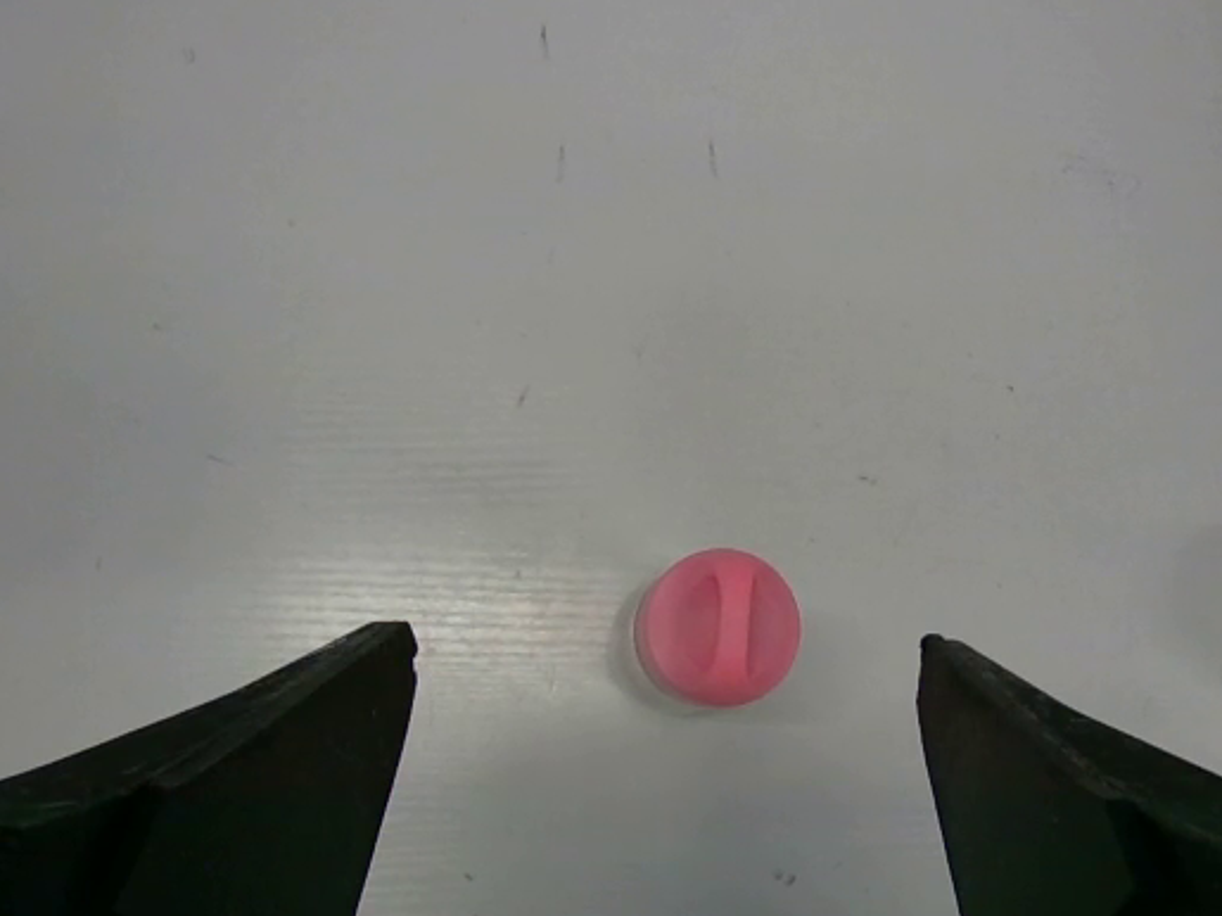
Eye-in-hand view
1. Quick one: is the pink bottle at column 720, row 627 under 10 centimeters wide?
yes
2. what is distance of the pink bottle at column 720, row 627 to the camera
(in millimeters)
232 millimeters
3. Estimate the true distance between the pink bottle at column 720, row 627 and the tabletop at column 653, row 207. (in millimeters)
224 millimeters
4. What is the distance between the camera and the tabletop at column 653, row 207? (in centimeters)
39 centimeters
